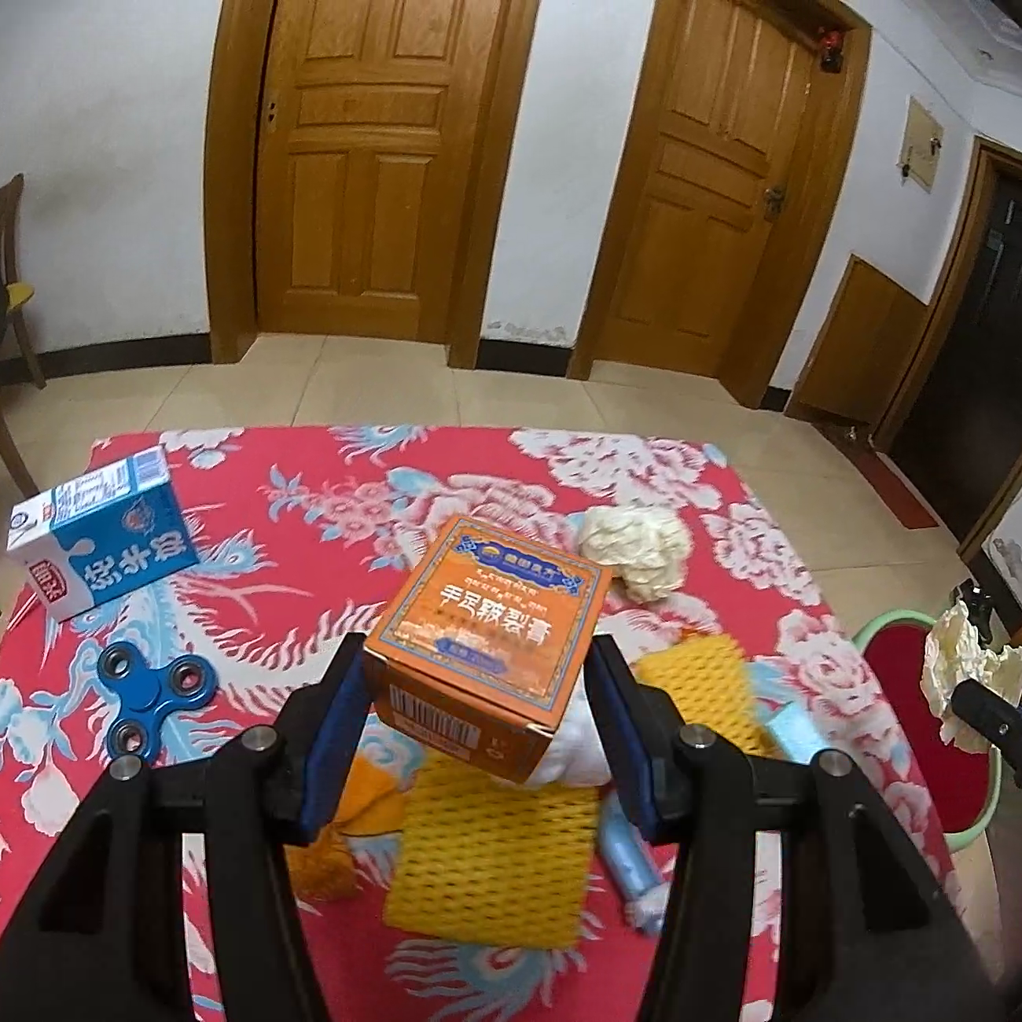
Comparing the orange box @ (475, 654) with the blue milk carton @ (104, 534), the nearer to the camera is the orange box.
Seen from the camera, the blue fidget spinner @ (152, 693) lies at a depth of 179 millimeters.
The orange box @ (475, 654) is approximately 43 millimeters in width.
